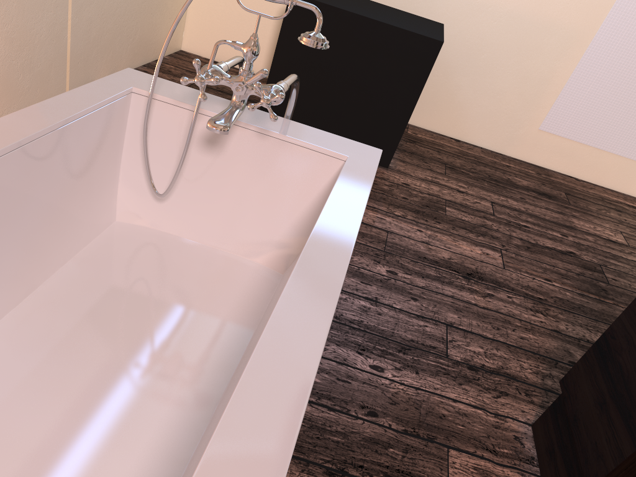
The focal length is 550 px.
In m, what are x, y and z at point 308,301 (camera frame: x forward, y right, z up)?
(0.91, -0.01, -0.07)

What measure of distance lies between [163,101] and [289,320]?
0.94m

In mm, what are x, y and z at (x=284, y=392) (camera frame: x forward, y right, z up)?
(737, -44, -176)

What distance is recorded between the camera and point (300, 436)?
1.55 m

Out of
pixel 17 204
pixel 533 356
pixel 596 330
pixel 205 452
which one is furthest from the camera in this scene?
pixel 596 330

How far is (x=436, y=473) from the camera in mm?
1574

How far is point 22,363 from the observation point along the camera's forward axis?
3.67 feet

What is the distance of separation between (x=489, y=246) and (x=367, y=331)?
3.82 ft

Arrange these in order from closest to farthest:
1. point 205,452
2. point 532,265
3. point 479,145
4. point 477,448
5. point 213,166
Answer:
point 205,452, point 213,166, point 477,448, point 532,265, point 479,145

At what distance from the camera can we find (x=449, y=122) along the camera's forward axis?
4281 mm

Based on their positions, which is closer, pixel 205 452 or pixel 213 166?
pixel 205 452

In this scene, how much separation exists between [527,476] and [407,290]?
869 mm

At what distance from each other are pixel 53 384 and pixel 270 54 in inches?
145

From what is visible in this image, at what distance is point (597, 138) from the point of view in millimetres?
4134

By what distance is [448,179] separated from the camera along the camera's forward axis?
3526 millimetres

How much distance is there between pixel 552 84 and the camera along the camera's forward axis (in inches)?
157

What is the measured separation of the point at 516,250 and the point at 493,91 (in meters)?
1.71

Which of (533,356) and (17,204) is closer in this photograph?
(17,204)

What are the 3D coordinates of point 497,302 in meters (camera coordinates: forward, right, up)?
(2.42, 0.79, -0.18)

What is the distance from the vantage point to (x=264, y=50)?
14.0 ft

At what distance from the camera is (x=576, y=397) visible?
159 cm

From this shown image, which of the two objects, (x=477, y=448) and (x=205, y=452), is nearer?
(x=205, y=452)

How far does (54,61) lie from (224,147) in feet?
5.92
